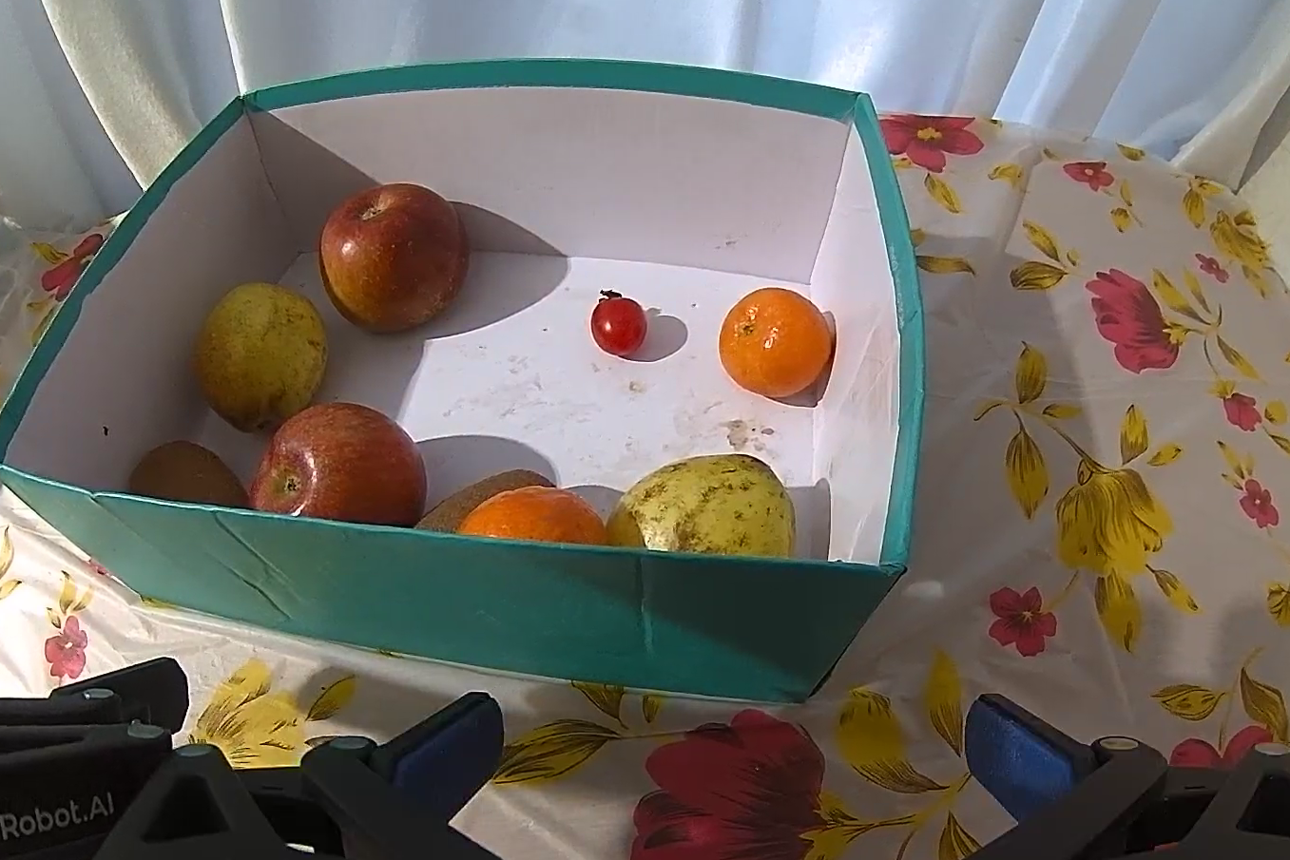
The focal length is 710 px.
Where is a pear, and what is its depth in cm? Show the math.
Pixel: (723, 506)
Opposite edges: (621, 498), (793, 507)
Apparent size = sqrt((793 - 621)**2 + (507 - 498)**2) = 172 px
Real size ~ 5.2 cm
Distance from the camera = focal length * real size / apparent size = 710 * 5.2 / 172 = 21.5 cm
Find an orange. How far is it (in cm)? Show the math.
Pixel: (777, 338)
Opposite edges: (727, 313), (822, 372)
Apparent size = sqrt((822 - 727)**2 + (372 - 313)**2) = 112 px
Real size ~ 4.4 cm
Distance from the camera = focal length * real size / apparent size = 710 * 4.4 / 112 = 27.9 cm
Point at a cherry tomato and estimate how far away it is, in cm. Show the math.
Pixel: (618, 321)
Opposite edges: (606, 352), (631, 298)
Apparent size = sqrt((631 - 606)**2 + (352 - 298)**2) = 60 px
Real size ~ 2.5 cm
Distance from the camera = focal length * real size / apparent size = 710 * 2.5 / 60 = 29.6 cm
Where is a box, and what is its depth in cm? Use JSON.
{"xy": [682, 188], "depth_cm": 28.4}
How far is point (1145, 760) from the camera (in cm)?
7.9
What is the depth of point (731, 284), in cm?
32.4
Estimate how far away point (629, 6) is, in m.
0.330
